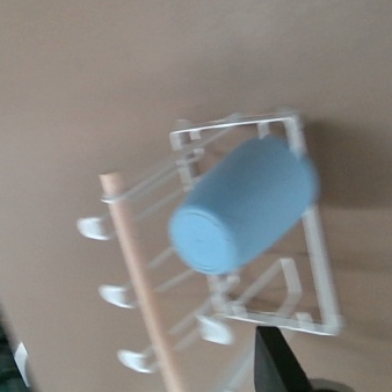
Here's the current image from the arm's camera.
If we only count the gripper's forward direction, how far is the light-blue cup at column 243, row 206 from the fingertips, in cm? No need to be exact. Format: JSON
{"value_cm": 12}
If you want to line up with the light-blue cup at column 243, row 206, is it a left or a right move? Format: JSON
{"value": "right"}
